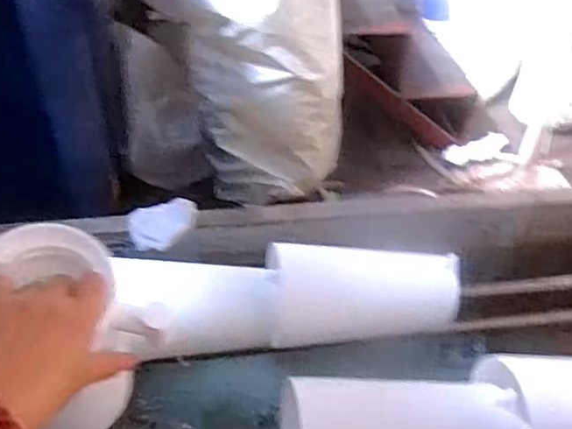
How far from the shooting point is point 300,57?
1.230 metres

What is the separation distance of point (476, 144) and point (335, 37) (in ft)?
2.133

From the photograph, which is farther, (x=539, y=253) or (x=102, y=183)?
(x=102, y=183)

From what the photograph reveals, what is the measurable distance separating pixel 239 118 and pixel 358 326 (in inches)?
24.35

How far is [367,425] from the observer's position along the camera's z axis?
0.667m

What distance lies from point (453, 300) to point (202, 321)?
321mm

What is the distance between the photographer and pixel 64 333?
391mm

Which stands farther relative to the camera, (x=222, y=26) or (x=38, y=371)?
(x=222, y=26)

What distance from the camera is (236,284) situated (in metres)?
0.701

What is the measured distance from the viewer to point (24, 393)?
0.357 metres

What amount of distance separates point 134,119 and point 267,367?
2.433 ft

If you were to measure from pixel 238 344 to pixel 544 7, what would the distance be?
1556mm

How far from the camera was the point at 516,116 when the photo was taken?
1.891 meters

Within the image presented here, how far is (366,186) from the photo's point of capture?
1753 millimetres

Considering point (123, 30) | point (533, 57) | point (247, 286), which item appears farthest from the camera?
point (533, 57)

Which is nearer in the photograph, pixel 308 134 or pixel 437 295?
pixel 437 295

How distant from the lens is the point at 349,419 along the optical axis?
2.193 ft

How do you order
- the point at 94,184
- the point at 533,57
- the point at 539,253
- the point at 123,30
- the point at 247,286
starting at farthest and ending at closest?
the point at 533,57 > the point at 123,30 > the point at 94,184 > the point at 539,253 > the point at 247,286

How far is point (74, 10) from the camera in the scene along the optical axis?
1096 millimetres

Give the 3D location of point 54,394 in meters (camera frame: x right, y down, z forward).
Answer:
(-0.145, 0.113, 0.376)

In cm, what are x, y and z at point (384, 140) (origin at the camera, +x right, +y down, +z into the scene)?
(28.9, -21.6, 173.1)

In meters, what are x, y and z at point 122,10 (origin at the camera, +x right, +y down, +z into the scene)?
(-0.408, -0.508, 1.492)

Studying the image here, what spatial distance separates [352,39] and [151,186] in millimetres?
751
